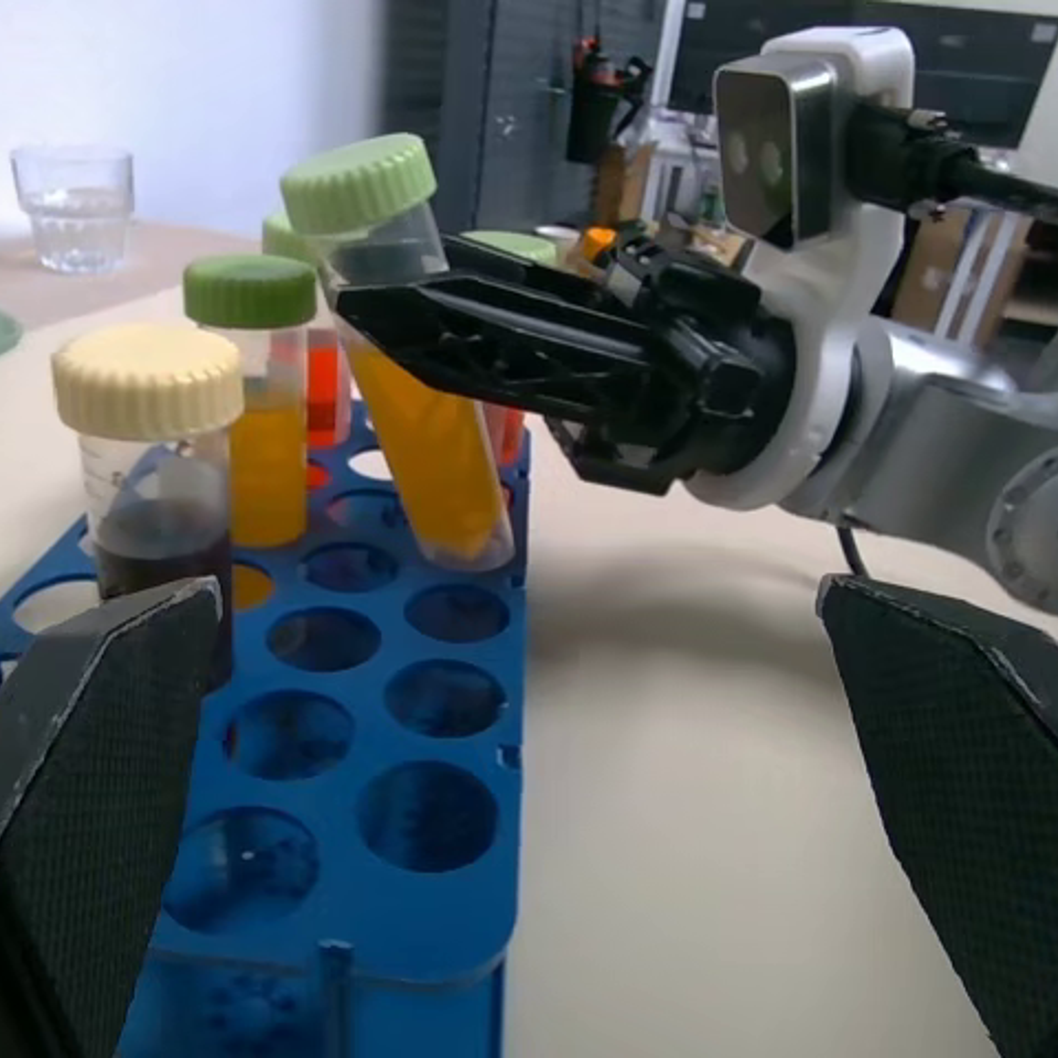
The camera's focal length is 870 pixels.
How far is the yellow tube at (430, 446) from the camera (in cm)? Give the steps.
Physical size ~ 2.9 cm
Edge pixels: (388, 463), (487, 426)
Size in pixels = sqrt((487 - 388)**2 + (463 - 426)**2) = 106 px
Distance from the camera = focal length * physical size / size in pixels = 870 * 2.9 / 106 = 23.8 cm
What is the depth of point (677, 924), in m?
0.204
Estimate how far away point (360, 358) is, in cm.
22.4
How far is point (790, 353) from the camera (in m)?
0.222
